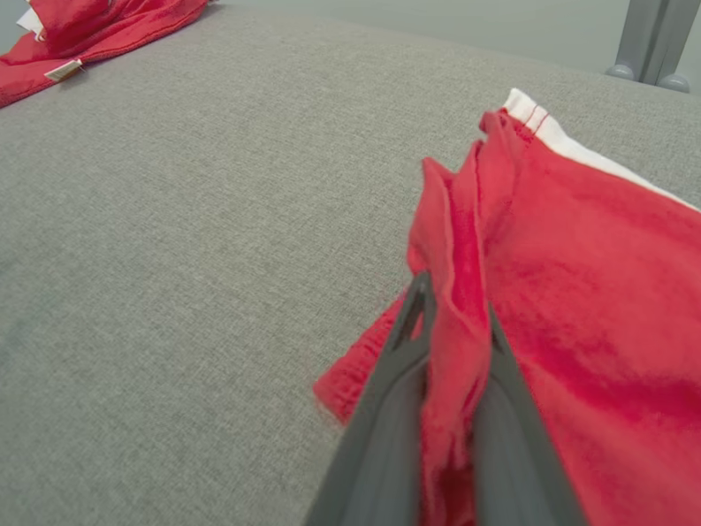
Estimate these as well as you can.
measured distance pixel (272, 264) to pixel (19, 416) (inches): 5
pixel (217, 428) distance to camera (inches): 7
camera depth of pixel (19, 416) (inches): 8
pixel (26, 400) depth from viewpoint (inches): 8
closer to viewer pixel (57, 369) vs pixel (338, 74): pixel (57, 369)
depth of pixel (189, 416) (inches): 7
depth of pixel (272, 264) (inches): 9
